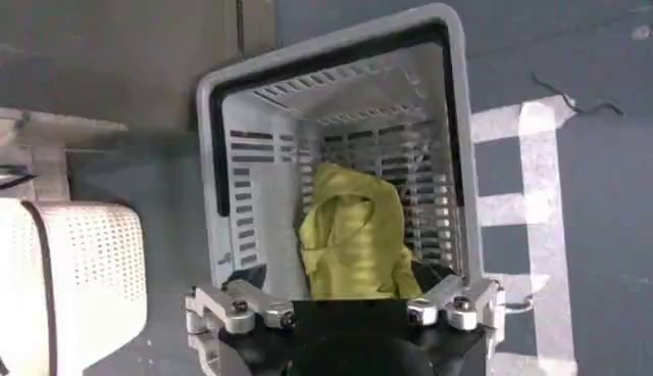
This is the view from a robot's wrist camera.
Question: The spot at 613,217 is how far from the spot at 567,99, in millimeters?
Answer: It comes to 145 millimeters.

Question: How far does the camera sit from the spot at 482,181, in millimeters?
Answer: It's 444 millimeters away.

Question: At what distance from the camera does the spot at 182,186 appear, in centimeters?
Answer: About 69.4 centimeters from the camera.

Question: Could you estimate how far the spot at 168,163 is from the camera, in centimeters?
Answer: 70.7 centimeters, roughly.

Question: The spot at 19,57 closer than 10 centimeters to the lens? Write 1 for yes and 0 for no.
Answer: 0

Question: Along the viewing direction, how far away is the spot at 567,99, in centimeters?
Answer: 39.5 centimeters from the camera.

